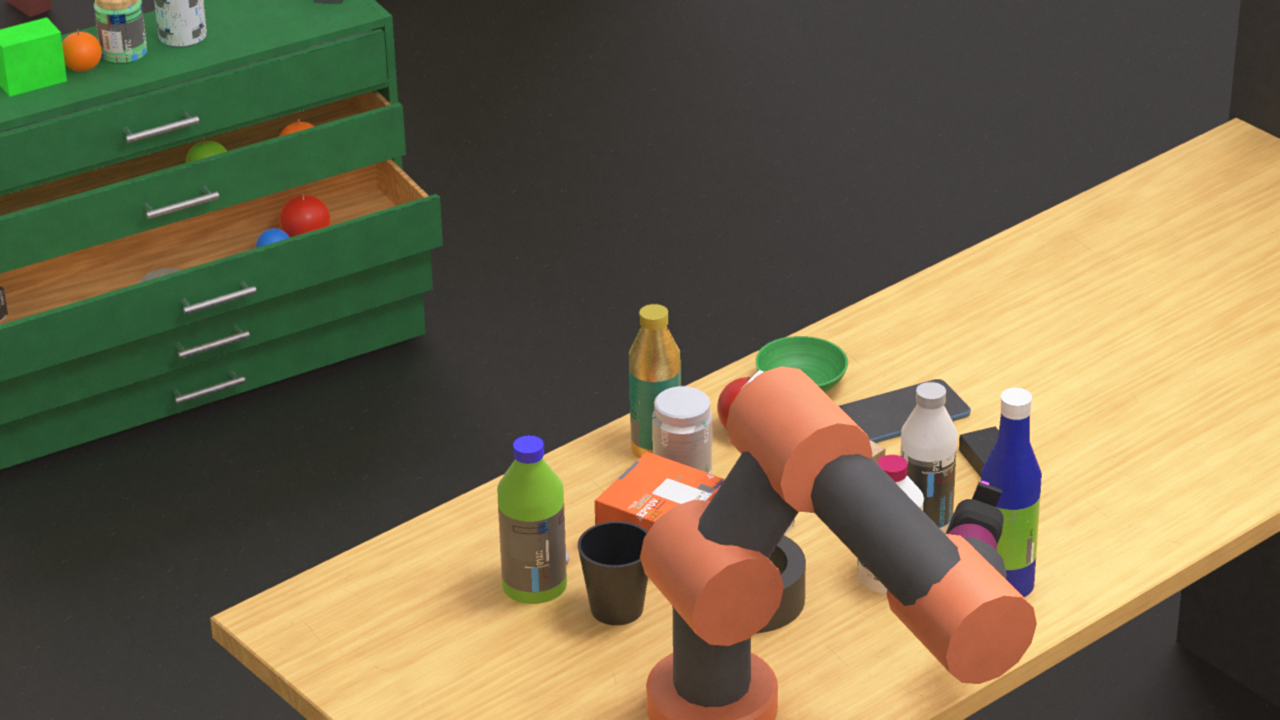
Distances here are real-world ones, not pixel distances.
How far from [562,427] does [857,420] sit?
5.096 feet

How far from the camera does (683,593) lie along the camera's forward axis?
2928 millimetres

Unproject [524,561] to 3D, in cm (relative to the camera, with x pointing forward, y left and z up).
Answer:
(318.2, 11.6, -20.3)

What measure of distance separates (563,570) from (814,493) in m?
0.40

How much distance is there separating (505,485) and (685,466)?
9.16 inches

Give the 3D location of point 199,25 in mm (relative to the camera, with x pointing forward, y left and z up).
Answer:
(4864, 678, 515)

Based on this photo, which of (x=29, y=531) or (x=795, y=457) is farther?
(x=29, y=531)

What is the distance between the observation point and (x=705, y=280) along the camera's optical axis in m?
5.32

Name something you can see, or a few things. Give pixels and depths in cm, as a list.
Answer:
- bowl (807, 358): 355.5 cm

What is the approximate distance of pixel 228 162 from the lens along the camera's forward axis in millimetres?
4847

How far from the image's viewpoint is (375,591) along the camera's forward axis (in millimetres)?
3233

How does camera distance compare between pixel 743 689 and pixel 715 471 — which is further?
pixel 715 471

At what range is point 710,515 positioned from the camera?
2.94m

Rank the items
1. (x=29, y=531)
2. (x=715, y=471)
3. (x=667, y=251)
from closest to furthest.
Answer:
(x=715, y=471) → (x=29, y=531) → (x=667, y=251)

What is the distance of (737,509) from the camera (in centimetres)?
292.5

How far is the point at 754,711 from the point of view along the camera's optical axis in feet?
9.88

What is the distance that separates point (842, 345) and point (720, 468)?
0.28 metres

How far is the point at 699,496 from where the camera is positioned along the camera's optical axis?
3256 mm
